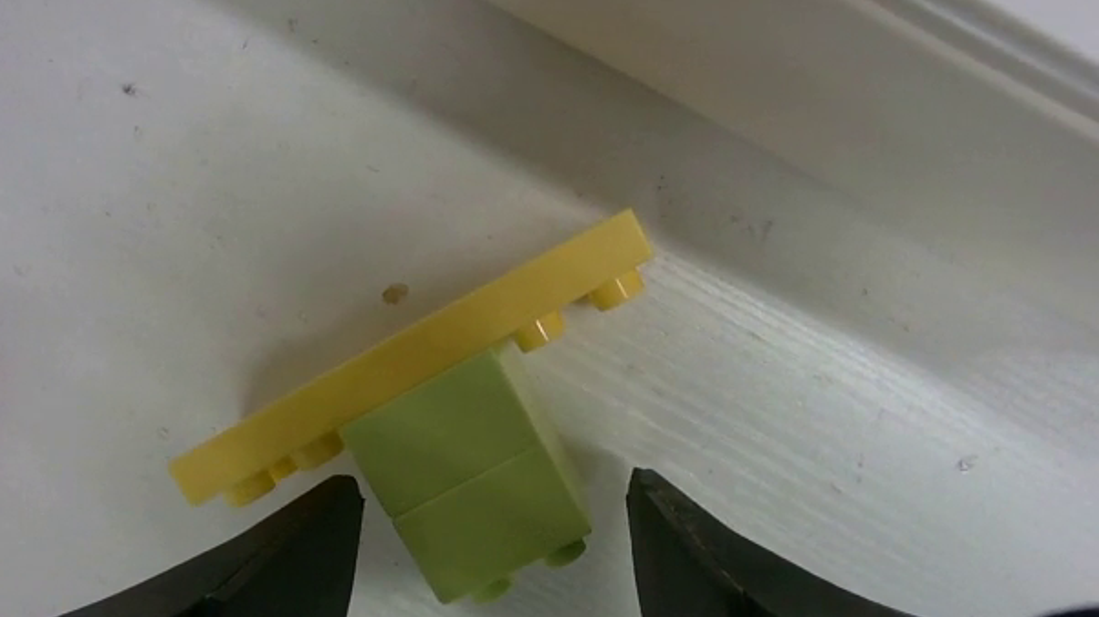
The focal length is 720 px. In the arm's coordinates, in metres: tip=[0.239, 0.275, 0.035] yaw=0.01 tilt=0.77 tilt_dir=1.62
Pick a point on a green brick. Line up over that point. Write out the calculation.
Green brick: at (473, 468)
Going straight down, the gripper lands at: (493, 489)
Error right in the picture ≈ -0.002 m
Error up in the picture ≈ 0.008 m
Picture right, in the arm's axes = (cos(yaw), sin(yaw)) = (cos(0.01), sin(0.01)) = (1.000, 0.010)
Picture up, in the arm's axes = (-sin(yaw), cos(yaw)) = (-0.010, 1.000)
Move = error right × picture right + error up × picture up = -0.002 × (1.000, 0.010) + 0.008 × (-0.010, 1.000) = (-0.002, 0.008) m
Target = tip + move = (0.239, 0.275) + (-0.002, 0.008) = (0.237, 0.283) m
Distance to move = √((-0.002)² + 0.008²) = 0.008 m
Lined up before moving (within 0.02 m)? 0.008 < 0.02, so yes
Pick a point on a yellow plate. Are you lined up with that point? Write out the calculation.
Yellow plate: at (402, 355)
Going straight down, the gripper lands at: (493, 489)
Error right in the picture ≈ -0.014 m
Error up in the picture ≈ 0.028 m
Picture right, in the arm's axes = (cos(yaw), sin(yaw)) = (cos(0.01), sin(0.01)) = (1.000, 0.010)
Picture up, in the arm's axes = (-sin(yaw), cos(yaw)) = (-0.010, 1.000)
Move = error right × picture right + error up × picture up = -0.014 × (1.000, 0.010) + 0.028 × (-0.010, 1.000) = (-0.014, 0.028) m
Target = tip + move = (0.239, 0.275) + (-0.014, 0.028) = (0.225, 0.303) m
Distance to move = √((-0.014)² + 0.028²) = 0.031 m
Lined up (within 0.02 m)? 0.031 ≥ 0.02, so no
